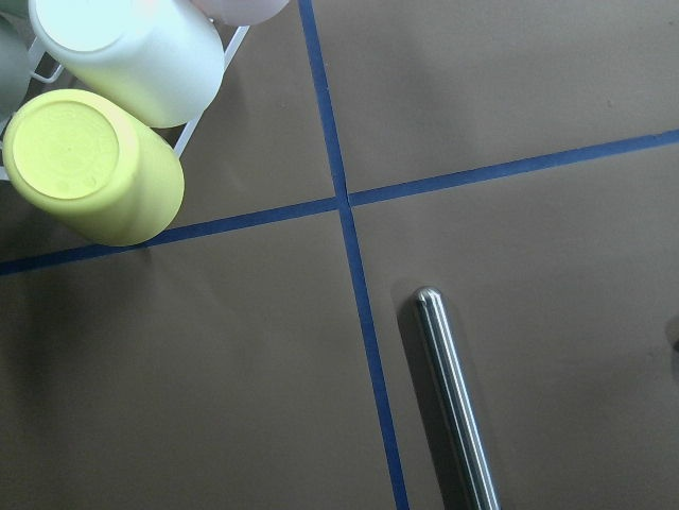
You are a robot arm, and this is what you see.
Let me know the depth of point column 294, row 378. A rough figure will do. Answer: About 38 cm
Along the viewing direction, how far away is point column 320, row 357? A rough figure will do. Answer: About 38 cm
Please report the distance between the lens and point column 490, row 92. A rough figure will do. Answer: About 36 cm
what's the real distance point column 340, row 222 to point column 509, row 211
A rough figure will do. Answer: About 13 cm
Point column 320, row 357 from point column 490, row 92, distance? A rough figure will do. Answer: About 24 cm
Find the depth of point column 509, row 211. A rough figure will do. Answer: About 37 cm
